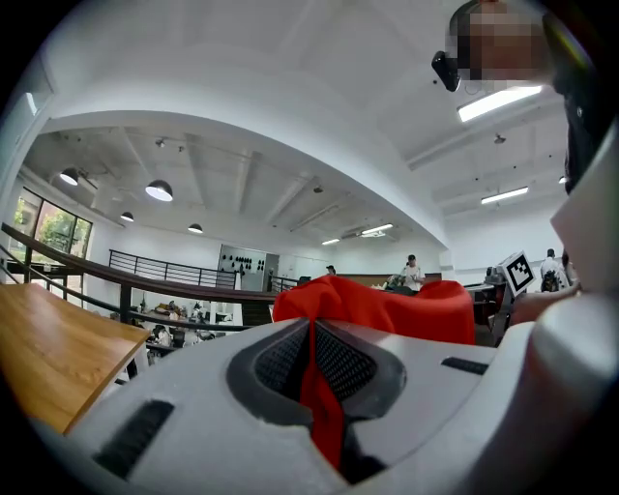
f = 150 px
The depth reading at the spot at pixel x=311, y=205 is 532 cm.
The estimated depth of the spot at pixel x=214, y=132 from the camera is 94 cm.
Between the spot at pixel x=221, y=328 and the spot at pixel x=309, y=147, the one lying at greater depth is the spot at pixel x=309, y=147.
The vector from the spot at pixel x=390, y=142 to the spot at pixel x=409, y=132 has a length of 45 cm.
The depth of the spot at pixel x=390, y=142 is 242 cm.
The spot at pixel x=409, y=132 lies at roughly 205 cm from the camera.
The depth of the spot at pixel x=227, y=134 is 98 cm.
